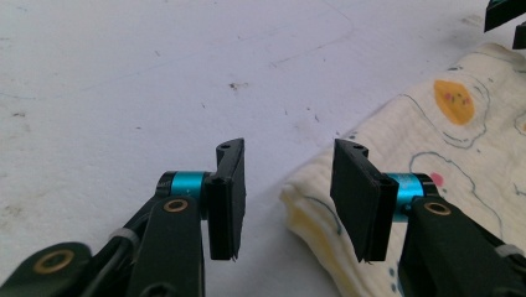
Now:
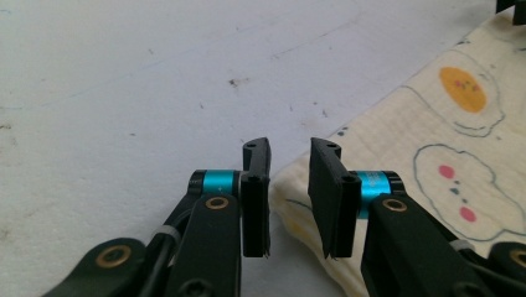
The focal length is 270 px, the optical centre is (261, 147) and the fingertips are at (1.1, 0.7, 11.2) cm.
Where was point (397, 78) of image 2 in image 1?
[385, 90]
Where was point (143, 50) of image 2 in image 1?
[150, 51]
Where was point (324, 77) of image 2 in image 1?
[317, 85]
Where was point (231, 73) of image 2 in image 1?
[231, 77]
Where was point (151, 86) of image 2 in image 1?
[157, 84]
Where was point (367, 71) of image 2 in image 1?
[358, 82]
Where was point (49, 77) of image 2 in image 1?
[61, 71]
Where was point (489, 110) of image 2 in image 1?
[474, 124]
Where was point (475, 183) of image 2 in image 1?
[458, 192]
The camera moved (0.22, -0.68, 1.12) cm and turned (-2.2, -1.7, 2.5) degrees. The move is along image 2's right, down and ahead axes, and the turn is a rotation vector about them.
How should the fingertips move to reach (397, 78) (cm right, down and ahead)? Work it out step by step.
Match in image 1: (385, 90)
Lens distortion: small
Corrected for the turn = (385, 90) rotated by (2.2, 1.7, -2.5) degrees = (393, 73)
Shift in y = 73 - 78 = -5 px, too small to triangulate
Depth ≈ 20.4 cm
Right of the camera ≈ 10.4 cm
Down from the camera ≈ -5.3 cm
Offset = (right, down, depth) - fingertips = (10.4, -5.3, 20.4) - (1.1, 0.7, 11.2) = (9.3, -6.0, 9.2) cm
Is that point where the fingertips would close? no
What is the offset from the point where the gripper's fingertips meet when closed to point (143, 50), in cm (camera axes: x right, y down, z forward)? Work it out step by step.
Match in image 1: (150, 51)
Lens distortion: small
Corrected for the turn = (150, 51) rotated by (2.2, 1.7, -2.5) degrees = (153, 45)
Shift in x = 153 - 143 = 10 px
Pixels from centre = 153 - 261 = -108 px
Depth = (focal length · move right - pixels from centre · move ahead) / shift = (270 · 0.22 - (-108) · 1.12) / 10 = (59.4 - (-120.96)) / 10 = 180.36 / 10 = 18.0 cm
Right of the camera ≈ -8.0 cm
Down from the camera ≈ -6.6 cm
Offset = (right, down, depth) - fingertips = (-8.0, -6.6, 18.0) - (1.1, 0.7, 11.2) = (-9.1, -7.3, 6.8) cm
Is that point where the fingertips would close? no
